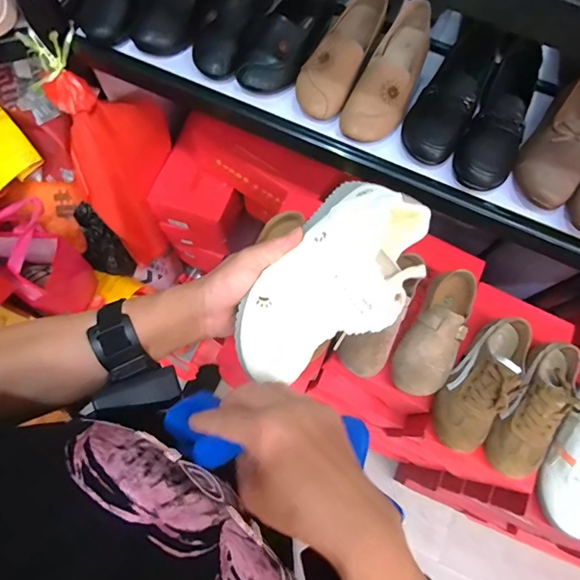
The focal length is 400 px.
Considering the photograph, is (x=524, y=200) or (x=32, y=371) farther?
(x=524, y=200)

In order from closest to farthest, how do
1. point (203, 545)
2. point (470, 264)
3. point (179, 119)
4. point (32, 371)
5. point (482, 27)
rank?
point (203, 545) → point (32, 371) → point (482, 27) → point (470, 264) → point (179, 119)

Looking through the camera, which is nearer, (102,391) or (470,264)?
(102,391)

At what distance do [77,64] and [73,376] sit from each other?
1.984 ft

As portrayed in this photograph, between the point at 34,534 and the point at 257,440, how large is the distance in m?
0.12

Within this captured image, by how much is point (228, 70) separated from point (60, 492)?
61.5cm

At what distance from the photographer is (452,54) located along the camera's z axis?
0.60m

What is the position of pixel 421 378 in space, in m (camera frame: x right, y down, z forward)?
(0.208, 0.140, 0.627)

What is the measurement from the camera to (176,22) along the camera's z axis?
62.4 cm

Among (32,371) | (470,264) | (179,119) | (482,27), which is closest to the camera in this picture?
(32,371)

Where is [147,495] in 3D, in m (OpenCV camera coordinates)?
(-0.075, 0.109, 0.209)

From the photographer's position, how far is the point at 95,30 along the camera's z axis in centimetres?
62.0

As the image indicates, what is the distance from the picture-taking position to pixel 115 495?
0.655ft

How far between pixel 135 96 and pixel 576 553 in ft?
4.08

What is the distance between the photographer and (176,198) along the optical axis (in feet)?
3.24

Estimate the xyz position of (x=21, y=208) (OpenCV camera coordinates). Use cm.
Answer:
(-55.8, -16.8, 82.0)

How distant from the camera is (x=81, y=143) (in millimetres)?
766

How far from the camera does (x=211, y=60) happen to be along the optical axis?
604mm

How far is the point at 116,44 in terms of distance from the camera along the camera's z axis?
63.5 cm

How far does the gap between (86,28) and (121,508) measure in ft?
2.36

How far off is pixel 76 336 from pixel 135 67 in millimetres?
507

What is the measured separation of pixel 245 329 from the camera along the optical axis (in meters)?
0.34
